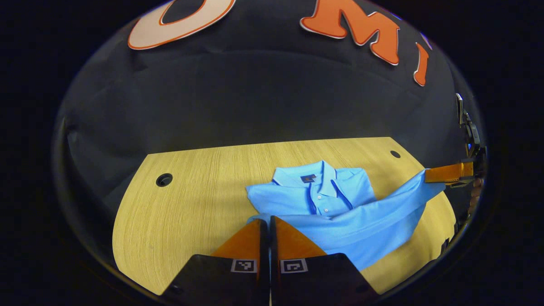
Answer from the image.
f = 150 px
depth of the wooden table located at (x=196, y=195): 11.7 in
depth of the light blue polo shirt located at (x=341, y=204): 11.3 in
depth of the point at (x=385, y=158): 17.5 in
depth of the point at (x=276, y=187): 12.3 in
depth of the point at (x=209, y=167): 15.0 in
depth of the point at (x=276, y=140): 18.8 in
